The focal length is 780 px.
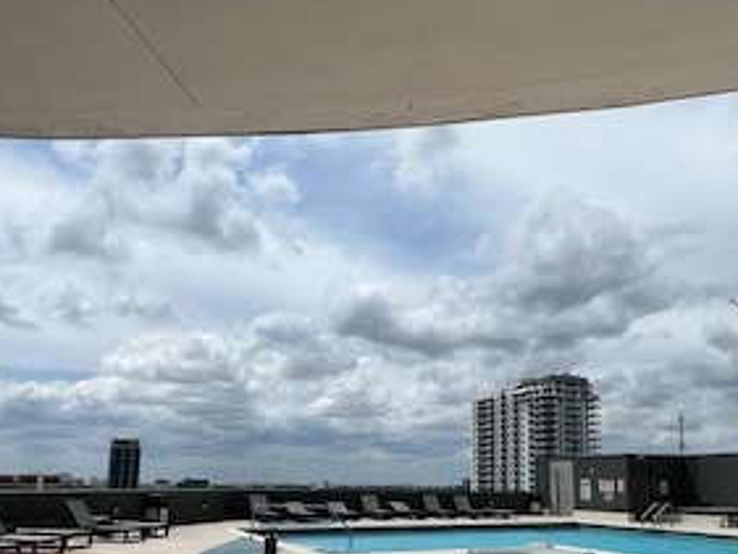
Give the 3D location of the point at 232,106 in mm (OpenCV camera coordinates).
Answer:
(-508, -633, 3170)

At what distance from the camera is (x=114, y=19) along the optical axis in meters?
2.70

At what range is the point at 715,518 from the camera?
78.9 feet

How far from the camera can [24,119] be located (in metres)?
3.33

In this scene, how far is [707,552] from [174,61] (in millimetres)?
18180

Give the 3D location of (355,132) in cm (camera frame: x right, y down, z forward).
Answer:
(-4, -59, 343)

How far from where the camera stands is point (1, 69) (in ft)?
9.85

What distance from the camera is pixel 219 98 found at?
123 inches

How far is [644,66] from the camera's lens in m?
2.81

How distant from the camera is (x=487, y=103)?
3.11 meters

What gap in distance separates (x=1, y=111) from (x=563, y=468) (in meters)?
29.2

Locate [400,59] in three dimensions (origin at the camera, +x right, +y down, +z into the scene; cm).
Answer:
(13, -74, 284)

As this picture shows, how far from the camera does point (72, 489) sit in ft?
65.4

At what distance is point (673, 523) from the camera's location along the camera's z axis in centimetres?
2292
